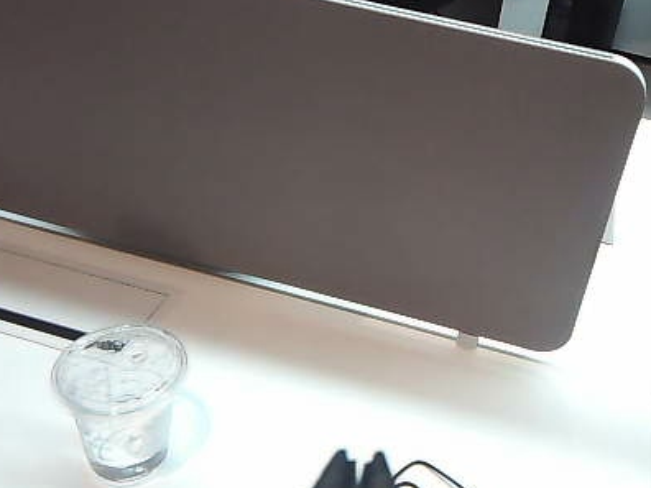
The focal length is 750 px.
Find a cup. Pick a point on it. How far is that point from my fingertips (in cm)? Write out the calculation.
Where the fingertips would meet: pixel (363, 484), depth: about 9.6 cm
Cup: pixel (115, 377), depth: about 56.2 cm
Ahead = object depth - fingertip depth = 56.2 - 9.6 = 46.6 cm
Right of the fingertips: about -22.9 cm
Down from the fingertips: about 10.1 cm
Distance = sqrt(ahead^2 + right^2 + down^2) = sqrt(46.6^2 + (-22.9)^2 + 10.1^2) = 52.9 cm
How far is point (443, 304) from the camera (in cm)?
77.7
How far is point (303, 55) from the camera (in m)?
0.664
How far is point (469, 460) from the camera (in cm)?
67.5
